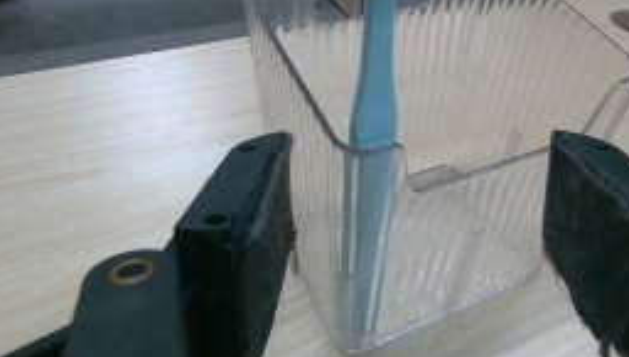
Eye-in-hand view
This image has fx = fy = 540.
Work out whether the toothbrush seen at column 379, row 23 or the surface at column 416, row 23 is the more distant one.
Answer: the surface at column 416, row 23
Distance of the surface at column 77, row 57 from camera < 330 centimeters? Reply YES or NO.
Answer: YES
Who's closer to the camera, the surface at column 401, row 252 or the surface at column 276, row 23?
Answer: the surface at column 401, row 252
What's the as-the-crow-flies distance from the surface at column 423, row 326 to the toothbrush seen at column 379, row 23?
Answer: 14.1 centimeters
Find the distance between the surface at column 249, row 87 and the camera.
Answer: 34.2 centimeters
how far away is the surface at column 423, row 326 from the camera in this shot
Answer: 21.2 centimeters
